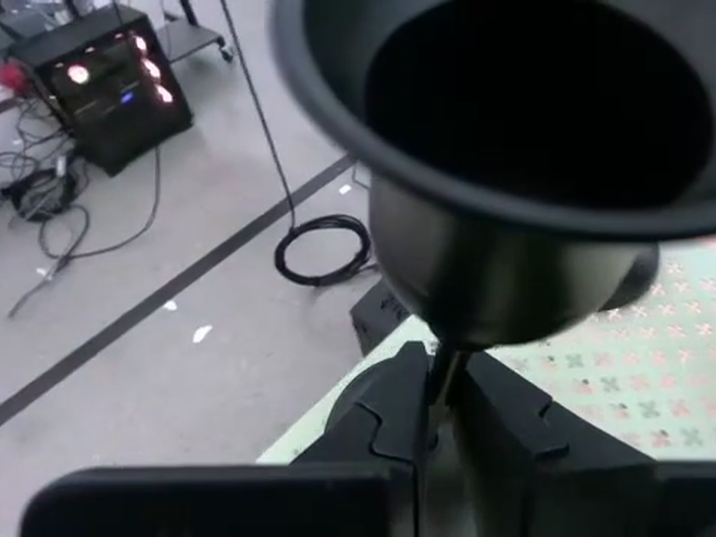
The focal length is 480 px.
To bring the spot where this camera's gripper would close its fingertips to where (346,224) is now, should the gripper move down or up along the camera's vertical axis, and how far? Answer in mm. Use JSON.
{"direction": "up", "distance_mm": 165}

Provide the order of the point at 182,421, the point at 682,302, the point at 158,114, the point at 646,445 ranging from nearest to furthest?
the point at 646,445 < the point at 682,302 < the point at 182,421 < the point at 158,114

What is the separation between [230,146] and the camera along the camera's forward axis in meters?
2.01

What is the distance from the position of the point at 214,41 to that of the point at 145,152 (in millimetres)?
697

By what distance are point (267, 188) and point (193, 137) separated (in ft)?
1.75

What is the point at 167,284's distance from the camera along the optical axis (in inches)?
62.10

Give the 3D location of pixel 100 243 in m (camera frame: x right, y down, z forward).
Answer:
(-0.904, -0.087, 1.754)

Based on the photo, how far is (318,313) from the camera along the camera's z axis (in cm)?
140.5

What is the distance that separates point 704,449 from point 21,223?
7.368 ft

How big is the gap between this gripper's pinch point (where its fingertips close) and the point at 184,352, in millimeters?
1407

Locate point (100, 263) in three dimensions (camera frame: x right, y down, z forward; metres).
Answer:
(-0.870, -0.018, 1.688)

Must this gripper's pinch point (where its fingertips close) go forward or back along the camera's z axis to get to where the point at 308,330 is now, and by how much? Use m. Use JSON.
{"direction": "forward", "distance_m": 1.269}

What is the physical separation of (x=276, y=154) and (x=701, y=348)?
1867 millimetres

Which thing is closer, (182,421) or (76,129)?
(182,421)

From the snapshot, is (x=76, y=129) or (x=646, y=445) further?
(x=76, y=129)

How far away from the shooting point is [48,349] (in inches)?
58.66

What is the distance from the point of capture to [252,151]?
6.430 ft

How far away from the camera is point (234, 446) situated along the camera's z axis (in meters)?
1.20

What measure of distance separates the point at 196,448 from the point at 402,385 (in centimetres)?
127.8

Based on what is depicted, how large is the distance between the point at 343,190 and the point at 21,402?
115.5 cm

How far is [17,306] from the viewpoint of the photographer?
1.62 metres

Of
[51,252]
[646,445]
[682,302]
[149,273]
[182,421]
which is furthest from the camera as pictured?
[51,252]

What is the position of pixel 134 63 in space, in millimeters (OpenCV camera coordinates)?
(-852, -787, 1903)

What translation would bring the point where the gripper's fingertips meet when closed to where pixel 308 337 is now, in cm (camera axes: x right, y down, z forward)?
(-15.3, 17.3, 125.0)

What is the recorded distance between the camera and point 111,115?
1.93 metres

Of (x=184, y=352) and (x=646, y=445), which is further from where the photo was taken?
(x=184, y=352)

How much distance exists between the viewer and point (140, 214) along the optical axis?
1.82m
